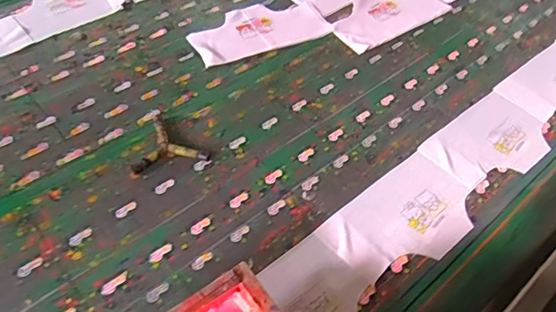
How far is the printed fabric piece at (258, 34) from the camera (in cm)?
100.2
